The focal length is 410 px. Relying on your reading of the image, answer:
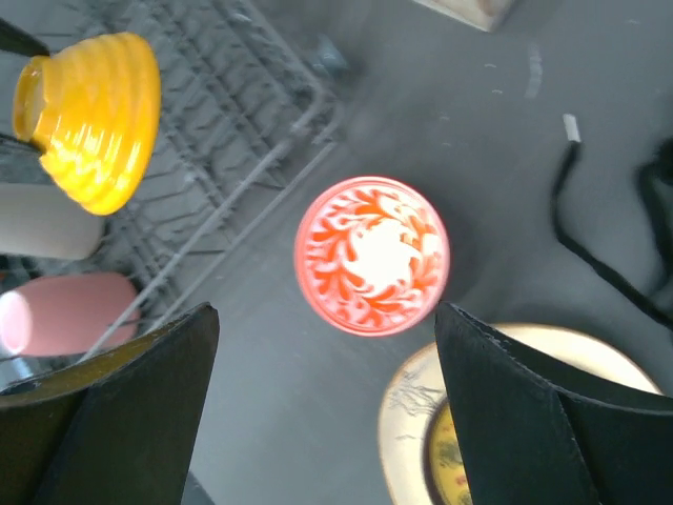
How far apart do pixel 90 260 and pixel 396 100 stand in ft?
1.31

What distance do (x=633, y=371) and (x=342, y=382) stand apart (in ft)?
0.72

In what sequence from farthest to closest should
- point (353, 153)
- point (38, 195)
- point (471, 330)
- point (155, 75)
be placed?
1. point (38, 195)
2. point (353, 153)
3. point (155, 75)
4. point (471, 330)

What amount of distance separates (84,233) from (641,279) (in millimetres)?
527

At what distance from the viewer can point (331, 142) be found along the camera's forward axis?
0.37 metres

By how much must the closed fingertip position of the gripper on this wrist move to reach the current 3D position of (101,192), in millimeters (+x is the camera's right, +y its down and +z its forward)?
(-144, -60, 108)

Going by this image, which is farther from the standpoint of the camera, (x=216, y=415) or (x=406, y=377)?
(x=216, y=415)

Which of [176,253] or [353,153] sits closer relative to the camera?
[353,153]

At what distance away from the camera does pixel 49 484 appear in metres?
0.06

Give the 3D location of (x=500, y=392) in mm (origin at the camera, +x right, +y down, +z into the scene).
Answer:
(37, 31, 93)

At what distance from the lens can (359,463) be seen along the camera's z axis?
365 millimetres

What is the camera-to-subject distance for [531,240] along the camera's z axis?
30.6 cm

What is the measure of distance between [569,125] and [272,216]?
10.10 inches

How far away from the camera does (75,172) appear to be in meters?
0.25

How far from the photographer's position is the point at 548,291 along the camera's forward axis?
0.991 feet

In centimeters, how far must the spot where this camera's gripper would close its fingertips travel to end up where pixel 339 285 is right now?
18.6

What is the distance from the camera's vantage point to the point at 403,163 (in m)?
0.34

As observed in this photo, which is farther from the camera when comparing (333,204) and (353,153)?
(353,153)

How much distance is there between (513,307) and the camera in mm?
312

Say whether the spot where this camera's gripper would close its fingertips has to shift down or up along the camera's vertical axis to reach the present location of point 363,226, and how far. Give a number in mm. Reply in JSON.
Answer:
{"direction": "up", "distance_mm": 44}

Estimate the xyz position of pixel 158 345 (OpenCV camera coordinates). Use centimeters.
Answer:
(-4.4, 2.2, 10.0)

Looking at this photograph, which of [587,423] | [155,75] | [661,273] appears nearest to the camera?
[587,423]

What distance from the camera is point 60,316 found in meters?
0.38

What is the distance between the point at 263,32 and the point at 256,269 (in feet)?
0.76

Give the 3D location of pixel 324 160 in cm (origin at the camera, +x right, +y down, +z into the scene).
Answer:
(-1.1, -8.6, 37.3)

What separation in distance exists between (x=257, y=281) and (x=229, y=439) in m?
0.17

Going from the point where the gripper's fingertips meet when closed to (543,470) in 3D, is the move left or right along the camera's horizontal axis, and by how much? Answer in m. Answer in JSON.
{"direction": "right", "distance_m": 0.041}
